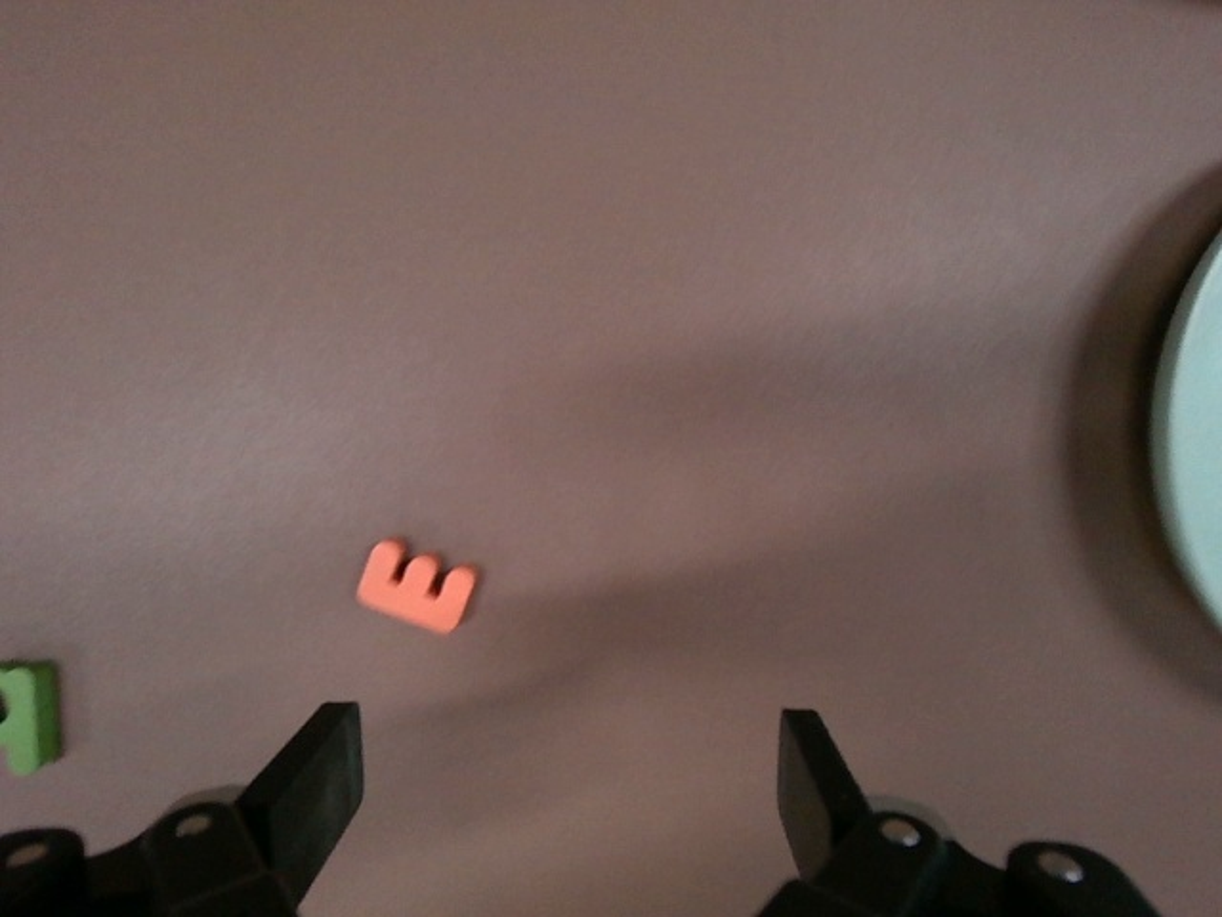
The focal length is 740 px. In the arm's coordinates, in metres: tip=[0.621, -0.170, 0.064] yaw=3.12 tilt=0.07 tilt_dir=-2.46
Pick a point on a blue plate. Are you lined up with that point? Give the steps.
Blue plate: pixel (1186, 425)
Going straight down, the gripper lands at: (572, 656)
Offset right in the picture ≈ 0.196 m
Offset up in the picture ≈ 0.069 m
Picture right, in the arm's axes = (cos(yaw), sin(yaw)) = (cos(3.12), sin(3.12)) = (-1.000, 0.022)
Picture up, in the arm's axes = (-sin(yaw), cos(yaw)) = (-0.022, -1.000)
Move = offset right · picture right + offset up · picture up = 0.196 · (-1.000, 0.022) + 0.069 · (-0.022, -1.000) = (-0.198, -0.065) m
New position = tip + move = (0.621, -0.170) + (-0.198, -0.065) = (0.423, -0.235) m
Length of the move = √((-0.198)² + (-0.065)²) = 0.208 m
Lined up (within 0.02 m)? 0.208 ≥ 0.02, so no
